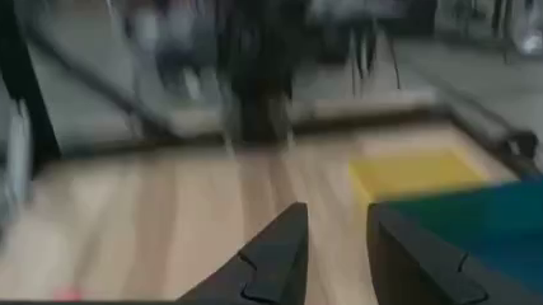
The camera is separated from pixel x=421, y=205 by 453 mm.
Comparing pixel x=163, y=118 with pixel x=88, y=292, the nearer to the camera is pixel x=88, y=292.
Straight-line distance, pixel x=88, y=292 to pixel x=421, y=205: 369 mm.
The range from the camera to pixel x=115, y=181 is 657 mm.
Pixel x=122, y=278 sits 460 mm from the camera.
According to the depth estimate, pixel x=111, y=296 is 438 mm from the camera.
